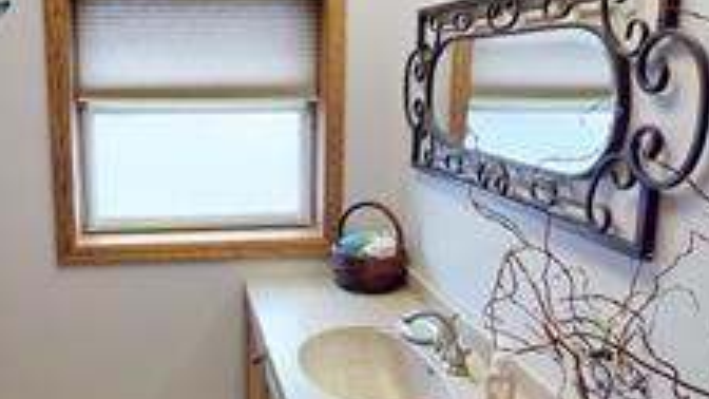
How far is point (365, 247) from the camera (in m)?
2.38
